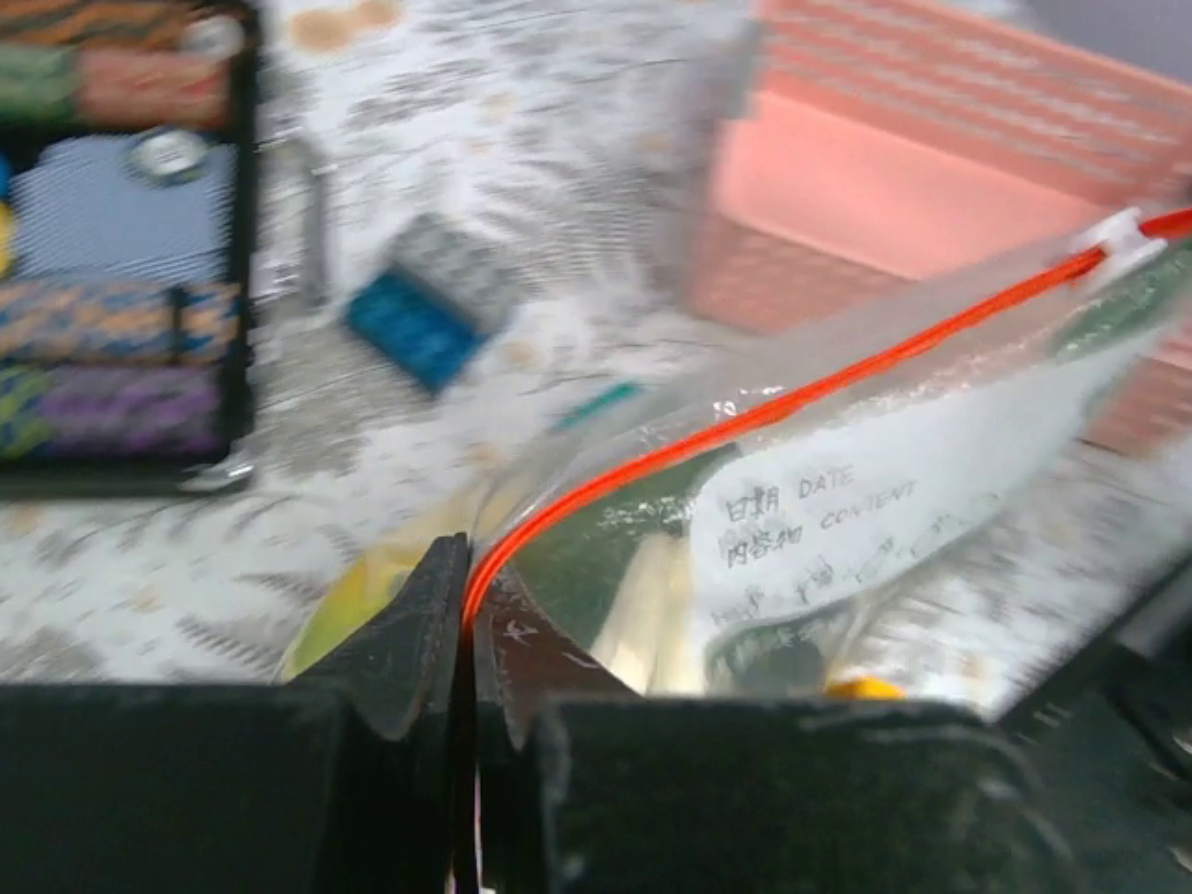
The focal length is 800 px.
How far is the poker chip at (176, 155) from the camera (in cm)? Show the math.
Actual size ≈ 3.8 cm
Edges: (129, 155), (205, 155)
Size in pixels = 205 − 129 = 76 px
Depth = focal length × actual size / size in pixels = 800 × 3.8 / 76 = 40.0 cm
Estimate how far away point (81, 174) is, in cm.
39.2
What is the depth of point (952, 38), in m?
0.462
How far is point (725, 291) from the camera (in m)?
0.414
